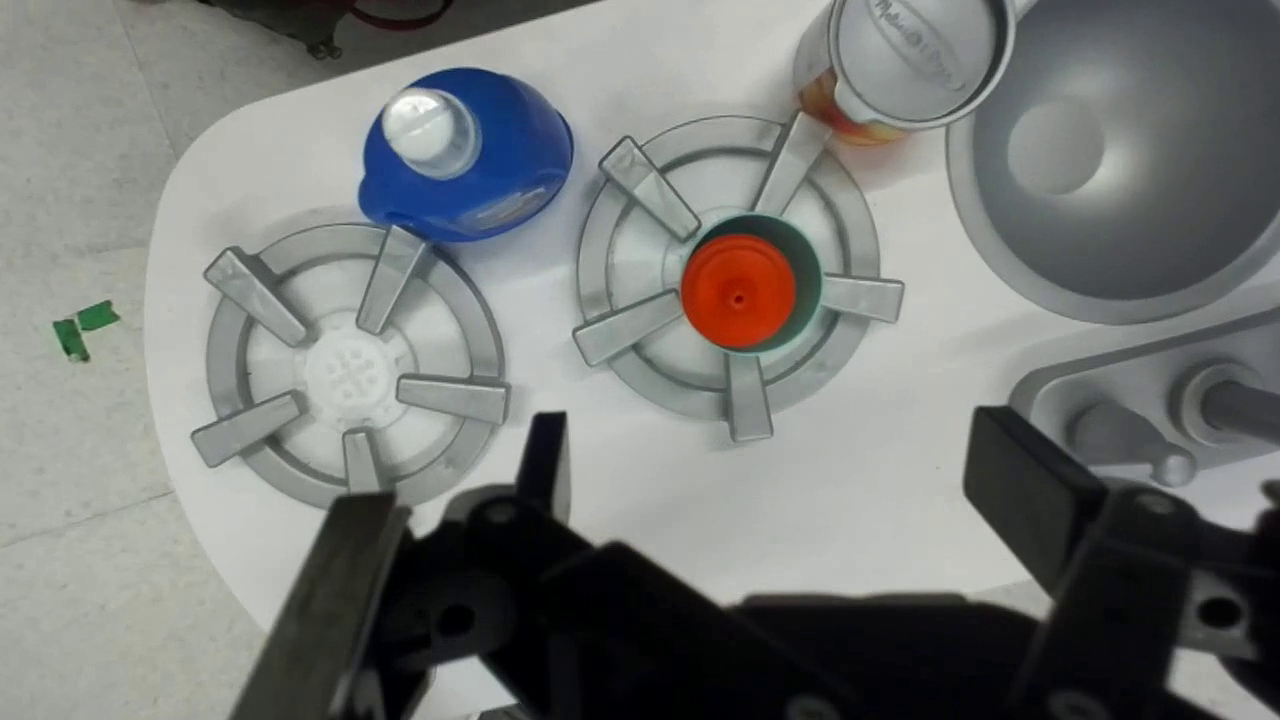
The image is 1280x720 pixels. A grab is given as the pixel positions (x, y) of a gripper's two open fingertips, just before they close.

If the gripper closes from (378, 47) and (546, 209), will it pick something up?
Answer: Yes

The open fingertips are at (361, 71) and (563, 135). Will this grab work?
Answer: Yes

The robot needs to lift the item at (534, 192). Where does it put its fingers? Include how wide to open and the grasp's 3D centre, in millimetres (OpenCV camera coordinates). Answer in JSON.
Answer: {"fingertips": [[432, 55], [436, 223]], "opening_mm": 50, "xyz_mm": [-63, -68, 227]}

